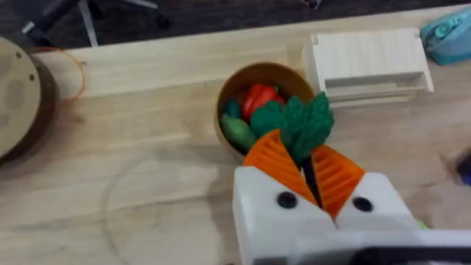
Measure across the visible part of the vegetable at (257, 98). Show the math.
Physical span ≈ 5.5 cm
Endpoints: (242, 106), (276, 90)
Apparent span = √((276 - 242)² + (106 - 90)²) = 38 px
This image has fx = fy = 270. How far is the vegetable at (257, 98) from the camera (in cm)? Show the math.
Distance from the camera = focal length × physical span / apparent span = 270 × 5.5 / 38 = 39.1 cm
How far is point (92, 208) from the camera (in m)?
0.407
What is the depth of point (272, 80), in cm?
39.7
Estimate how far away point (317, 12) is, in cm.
150.1
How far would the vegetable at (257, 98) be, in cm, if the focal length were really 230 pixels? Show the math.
Distance from the camera = focal length × physical span / apparent span = 230 × 5.5 / 38 = 33.3 cm
